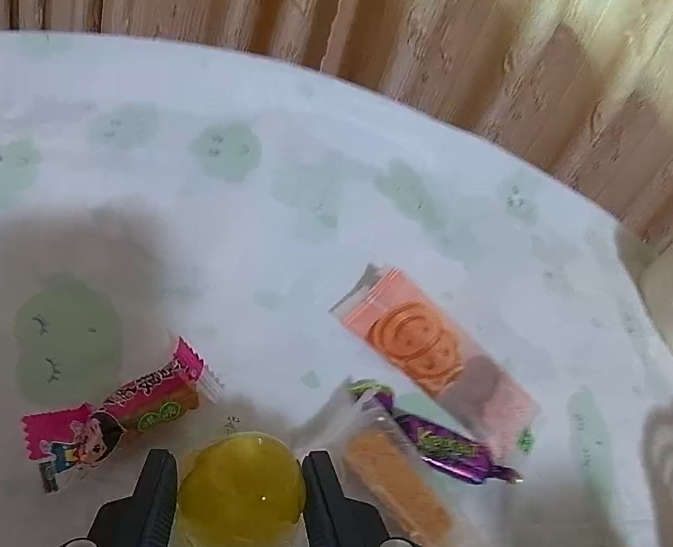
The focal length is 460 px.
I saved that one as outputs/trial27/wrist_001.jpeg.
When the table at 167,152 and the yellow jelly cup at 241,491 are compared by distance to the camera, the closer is the yellow jelly cup.
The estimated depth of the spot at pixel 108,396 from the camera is 14.6 cm.
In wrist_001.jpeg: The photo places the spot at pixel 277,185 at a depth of 26.4 cm.
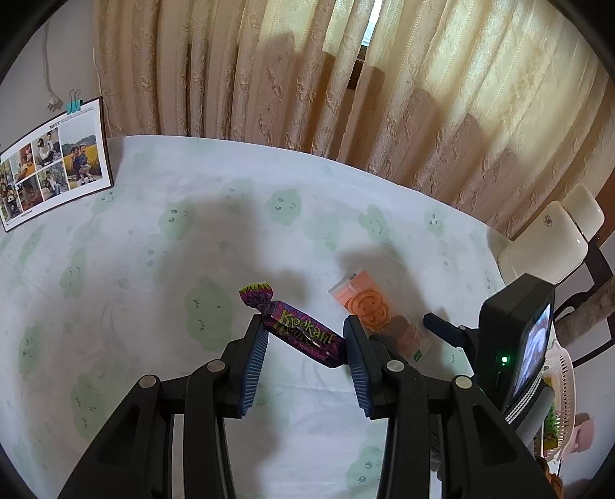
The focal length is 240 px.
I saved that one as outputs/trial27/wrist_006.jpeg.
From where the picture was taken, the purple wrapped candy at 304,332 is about 10.8 cm away.
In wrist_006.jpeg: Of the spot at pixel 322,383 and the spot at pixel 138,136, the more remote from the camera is the spot at pixel 138,136.
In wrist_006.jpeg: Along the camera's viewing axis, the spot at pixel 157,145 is 29.0 cm out.
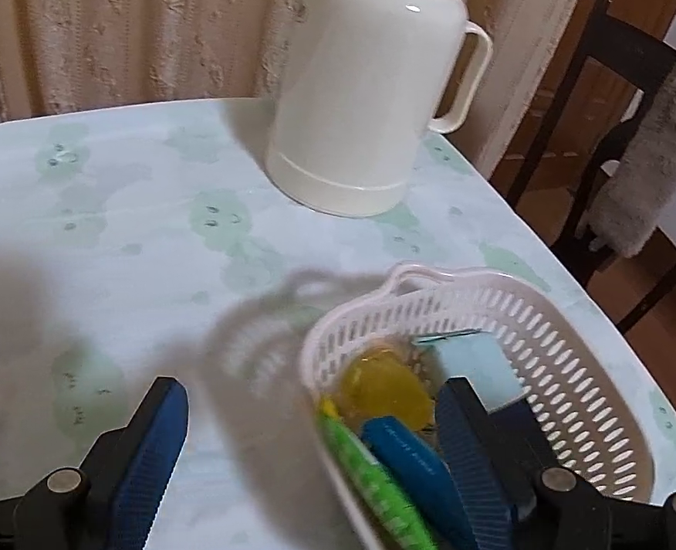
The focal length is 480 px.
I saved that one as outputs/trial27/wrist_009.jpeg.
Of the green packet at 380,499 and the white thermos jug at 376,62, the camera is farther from the white thermos jug.
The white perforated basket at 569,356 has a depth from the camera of 24.8 cm.
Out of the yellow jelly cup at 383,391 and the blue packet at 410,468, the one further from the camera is the yellow jelly cup.
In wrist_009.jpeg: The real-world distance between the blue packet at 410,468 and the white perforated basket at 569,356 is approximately 12.3 cm.
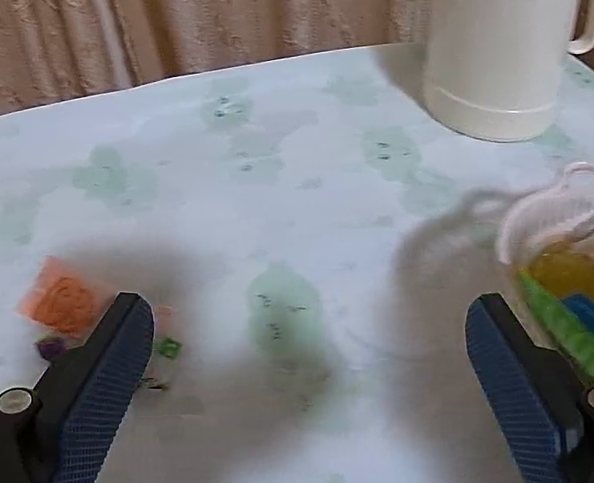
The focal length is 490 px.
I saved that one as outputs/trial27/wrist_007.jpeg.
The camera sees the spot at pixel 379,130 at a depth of 38.9 cm.
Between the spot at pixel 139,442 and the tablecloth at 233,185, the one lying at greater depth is the tablecloth at 233,185.
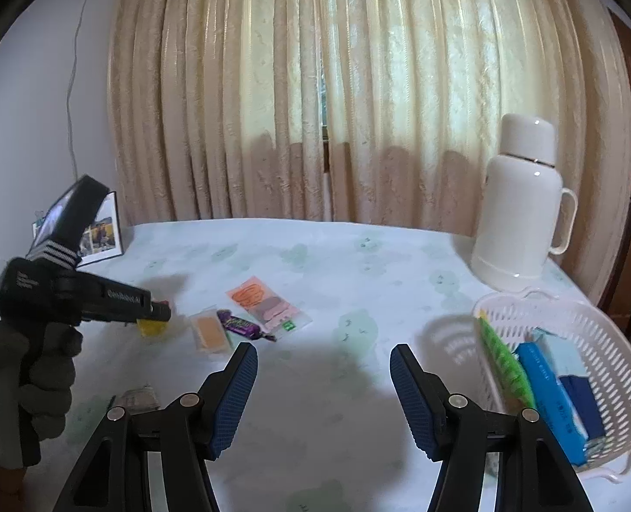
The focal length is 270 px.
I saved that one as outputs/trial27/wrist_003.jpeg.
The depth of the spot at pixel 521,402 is 8.0 cm.
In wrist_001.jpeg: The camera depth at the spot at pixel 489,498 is 17.9 cm.
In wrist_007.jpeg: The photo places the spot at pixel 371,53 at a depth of 45.1 cm.
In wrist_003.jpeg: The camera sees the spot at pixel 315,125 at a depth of 78.2 cm.
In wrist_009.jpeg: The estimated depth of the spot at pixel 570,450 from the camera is 24.0 cm.
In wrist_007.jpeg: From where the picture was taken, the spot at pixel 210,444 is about 22.7 cm away.
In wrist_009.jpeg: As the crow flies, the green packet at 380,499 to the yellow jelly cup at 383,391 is 8.3 cm.
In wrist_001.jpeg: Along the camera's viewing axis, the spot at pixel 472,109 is 81.1 cm out.
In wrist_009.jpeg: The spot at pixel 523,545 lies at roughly 6.5 cm from the camera.
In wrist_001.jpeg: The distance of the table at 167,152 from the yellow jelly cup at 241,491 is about 21.6 cm.
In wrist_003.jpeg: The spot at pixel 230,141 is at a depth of 83.7 cm.
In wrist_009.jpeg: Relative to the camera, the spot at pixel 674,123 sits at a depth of 57.7 cm.
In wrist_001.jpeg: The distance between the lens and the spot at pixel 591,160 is 91.0 cm.
